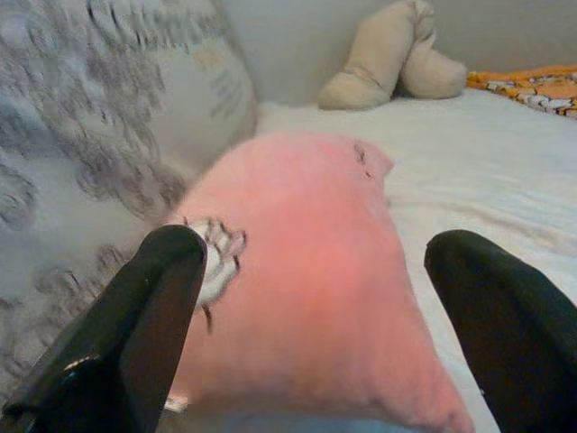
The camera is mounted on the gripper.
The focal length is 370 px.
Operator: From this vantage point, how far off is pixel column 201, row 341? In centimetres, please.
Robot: 23.5cm.
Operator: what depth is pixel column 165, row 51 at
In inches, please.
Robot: 22.2in.
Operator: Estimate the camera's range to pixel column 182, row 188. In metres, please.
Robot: 0.447m.
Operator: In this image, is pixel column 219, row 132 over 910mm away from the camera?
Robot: No.
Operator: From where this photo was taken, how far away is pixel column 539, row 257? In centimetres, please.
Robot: 43.6cm.
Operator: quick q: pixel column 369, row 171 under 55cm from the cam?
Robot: Yes.
